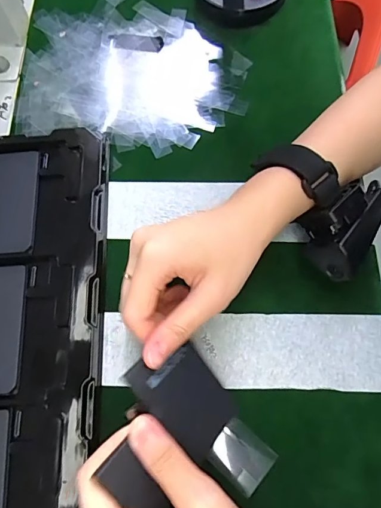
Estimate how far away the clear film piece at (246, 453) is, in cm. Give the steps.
Edge pixels: (217, 436), (263, 479)
Physical span ~ 4.1 cm
Apparent span = sqrt((263 - 217)**2 + (479 - 436)**2) = 63 px
Focal length ~ 410 px
Distance from the camera = focal length * physical span / apparent span = 410 * 4.1 / 63 = 26.7 cm
